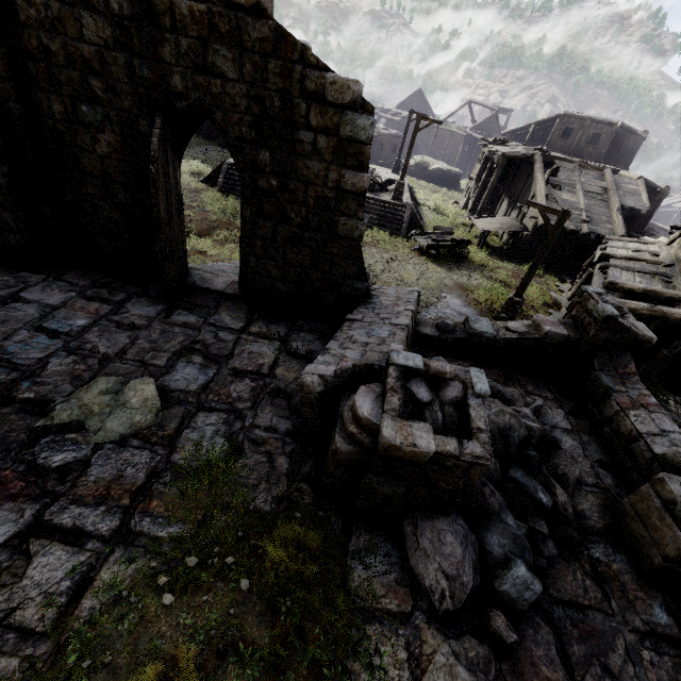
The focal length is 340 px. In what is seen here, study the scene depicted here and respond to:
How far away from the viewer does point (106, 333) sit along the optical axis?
690 cm

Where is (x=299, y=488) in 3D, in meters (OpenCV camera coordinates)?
(-0.61, 2.21, 5.06)

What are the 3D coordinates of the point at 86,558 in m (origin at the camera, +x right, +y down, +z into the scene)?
(-2.95, 2.53, 3.96)

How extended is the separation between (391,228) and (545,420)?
1639 cm

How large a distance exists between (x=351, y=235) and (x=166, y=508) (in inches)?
240

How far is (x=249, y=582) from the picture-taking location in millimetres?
3957

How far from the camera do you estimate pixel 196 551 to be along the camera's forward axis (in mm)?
4219

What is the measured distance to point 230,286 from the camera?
913 cm

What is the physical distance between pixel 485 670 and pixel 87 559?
187 inches

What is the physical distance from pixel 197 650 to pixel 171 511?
65.1 inches

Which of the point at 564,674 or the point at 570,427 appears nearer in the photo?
the point at 564,674

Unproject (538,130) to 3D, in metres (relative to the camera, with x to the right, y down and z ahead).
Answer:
(21.73, -23.01, 37.28)

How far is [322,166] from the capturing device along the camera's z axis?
689 cm

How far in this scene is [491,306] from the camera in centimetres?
1579

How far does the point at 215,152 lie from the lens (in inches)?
1164

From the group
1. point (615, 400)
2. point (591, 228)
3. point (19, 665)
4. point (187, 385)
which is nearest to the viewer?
point (19, 665)

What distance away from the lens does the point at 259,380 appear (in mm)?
6730

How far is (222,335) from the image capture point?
7.61 metres

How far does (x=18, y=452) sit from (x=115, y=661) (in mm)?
3109

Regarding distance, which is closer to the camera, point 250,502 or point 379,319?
point 250,502

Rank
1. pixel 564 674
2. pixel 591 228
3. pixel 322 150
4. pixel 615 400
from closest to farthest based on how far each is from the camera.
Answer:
pixel 564 674
pixel 322 150
pixel 615 400
pixel 591 228

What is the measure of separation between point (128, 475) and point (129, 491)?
0.25 m
